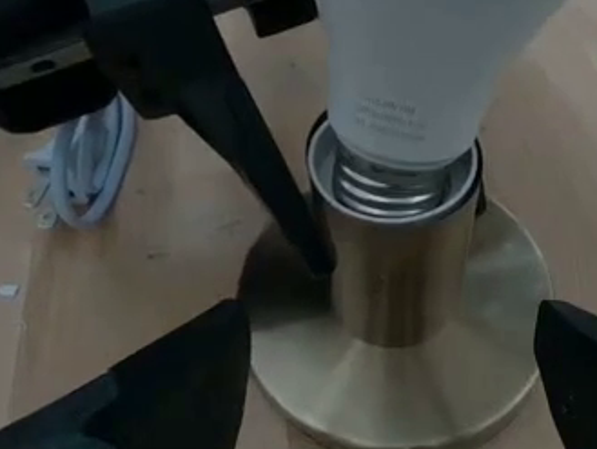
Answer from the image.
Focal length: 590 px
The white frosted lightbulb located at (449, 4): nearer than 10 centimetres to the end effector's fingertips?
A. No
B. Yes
B

